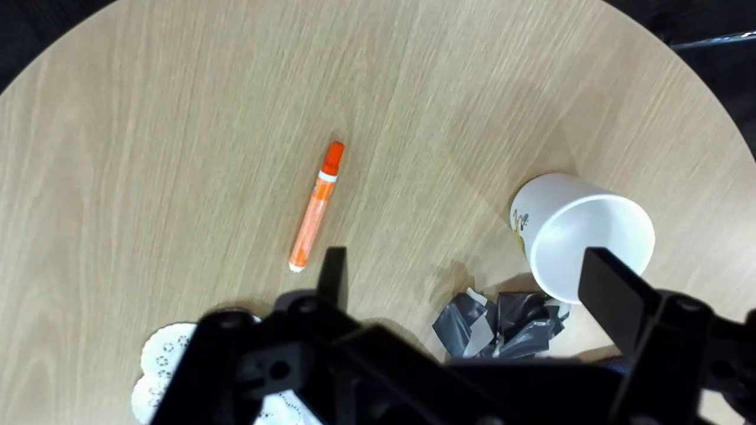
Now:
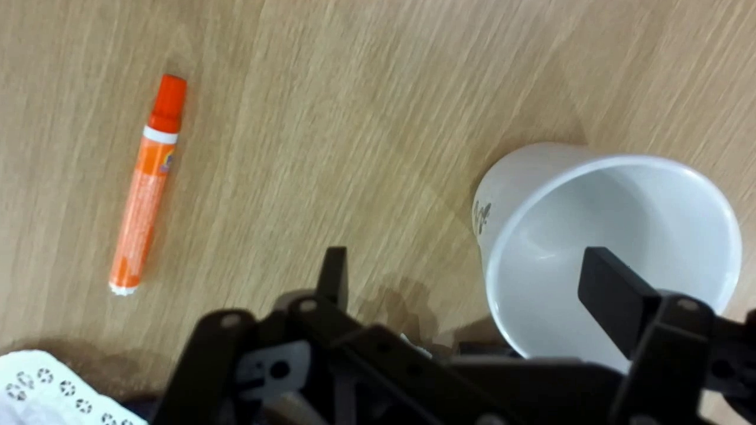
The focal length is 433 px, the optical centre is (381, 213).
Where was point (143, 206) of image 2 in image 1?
[315, 218]
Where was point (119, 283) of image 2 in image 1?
[296, 264]
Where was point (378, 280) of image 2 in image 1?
[451, 256]
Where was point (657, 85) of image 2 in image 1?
[618, 138]
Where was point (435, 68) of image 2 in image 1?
[490, 132]
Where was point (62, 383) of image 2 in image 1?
hidden
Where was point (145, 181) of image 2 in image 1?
[318, 204]
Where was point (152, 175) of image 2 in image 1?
[322, 200]
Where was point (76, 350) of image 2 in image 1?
[258, 307]
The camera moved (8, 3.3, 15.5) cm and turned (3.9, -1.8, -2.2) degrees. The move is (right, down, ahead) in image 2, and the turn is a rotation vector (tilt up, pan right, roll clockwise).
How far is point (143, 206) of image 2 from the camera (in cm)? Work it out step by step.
In image 1: (315, 218)
Lens distortion: small
Without the rotation = (315, 218) rotated by (-3.9, 1.8, 2.2) degrees = (328, 245)
Shift in x = 328 - 143 = 185 px
Pixels from centre = 328 - 381 = -53 px
Depth = (focal length * move right - pixels from centre * move ahead) / shift = (433 * 8 - (-53) * 15.5) / 185 = (3464 - (-821.5)) / 185 = 4285.5 / 185 = 23.2 cm
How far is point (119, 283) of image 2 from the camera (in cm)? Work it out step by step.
In image 1: (296, 264)
Lens distortion: small
Without the rotation = (296, 264) rotated by (-3.9, 1.8, 2.2) degrees = (307, 291)
Shift in x = 307 - 119 = 188 px
Pixels from centre = 307 - 381 = -74 px
Depth = (focal length * move right - pixels from centre * move ahead) / shift = (433 * 8 - (-74) * 15.5) / 188 = (3464 - (-1147)) / 188 = 4611 / 188 = 24.5 cm
